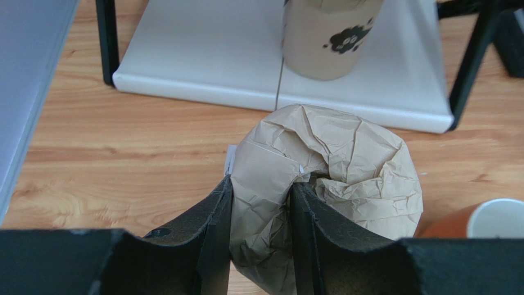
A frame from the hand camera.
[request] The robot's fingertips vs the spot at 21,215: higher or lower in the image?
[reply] higher
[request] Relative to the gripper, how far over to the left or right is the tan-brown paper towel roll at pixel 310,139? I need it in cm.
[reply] right by 2.2
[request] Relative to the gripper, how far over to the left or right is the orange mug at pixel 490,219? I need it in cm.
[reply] right by 20.2
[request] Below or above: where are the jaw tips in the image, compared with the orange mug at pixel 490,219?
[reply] above
